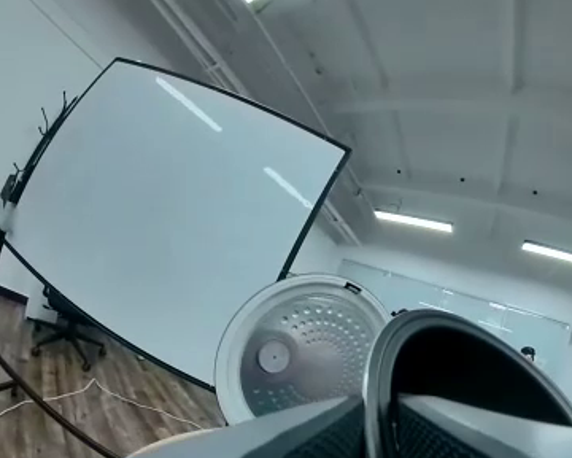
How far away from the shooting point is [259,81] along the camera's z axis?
306.0 cm

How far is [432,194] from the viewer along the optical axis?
3.314 m

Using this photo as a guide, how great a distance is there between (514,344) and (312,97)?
191.81 inches

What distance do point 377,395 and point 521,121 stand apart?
10.552 feet

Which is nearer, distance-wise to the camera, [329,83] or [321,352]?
[321,352]

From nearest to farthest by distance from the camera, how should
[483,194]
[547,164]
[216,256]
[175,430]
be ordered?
[216,256], [175,430], [547,164], [483,194]

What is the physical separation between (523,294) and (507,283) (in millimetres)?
331

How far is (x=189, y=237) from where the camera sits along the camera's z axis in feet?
2.474

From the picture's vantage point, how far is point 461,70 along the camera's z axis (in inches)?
73.76

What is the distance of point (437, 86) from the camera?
2204mm

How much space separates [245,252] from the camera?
73.8 cm

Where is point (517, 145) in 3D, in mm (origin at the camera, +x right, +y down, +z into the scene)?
(2587, -1193, 1973)

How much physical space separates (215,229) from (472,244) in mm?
4336

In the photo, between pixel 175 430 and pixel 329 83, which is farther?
pixel 329 83

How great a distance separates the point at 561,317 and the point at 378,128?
415.6cm

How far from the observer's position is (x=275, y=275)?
717mm

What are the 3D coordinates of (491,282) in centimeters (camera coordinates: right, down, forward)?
(329.6, 76.6, 285.1)

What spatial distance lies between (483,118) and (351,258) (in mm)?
3447

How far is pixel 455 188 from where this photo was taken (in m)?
3.082

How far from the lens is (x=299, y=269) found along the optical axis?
4.320 metres

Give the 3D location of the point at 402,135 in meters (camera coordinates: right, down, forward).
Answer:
(1.555, -1.403, 3.117)

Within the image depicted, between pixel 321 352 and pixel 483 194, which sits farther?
pixel 483 194

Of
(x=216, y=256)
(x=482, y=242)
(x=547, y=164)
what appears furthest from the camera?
(x=482, y=242)
